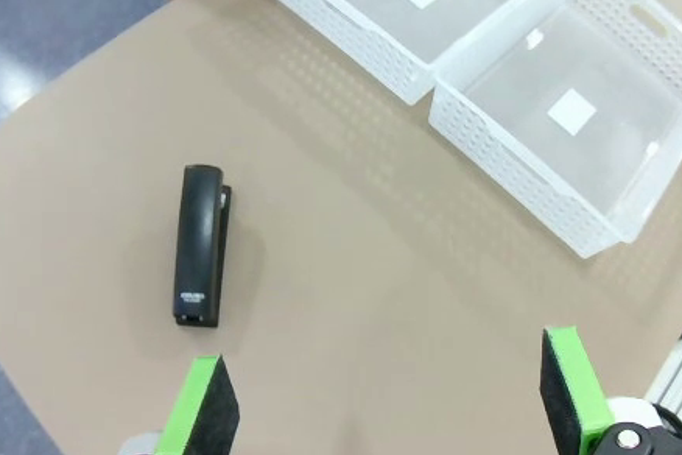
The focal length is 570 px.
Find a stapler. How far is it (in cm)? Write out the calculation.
Location: (203, 245)
Endpoints: (192, 326), (209, 165)
Span in the image = √((209 − 192)² + (326 − 165)²) = 162 px
True span ≈ 11.9 cm
Depth = focal length × true span ÷ span in the image = 570 × 11.9 ÷ 162 = 41.9 cm
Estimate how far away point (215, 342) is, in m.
0.416
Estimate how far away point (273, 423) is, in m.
0.394
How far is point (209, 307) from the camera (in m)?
0.393
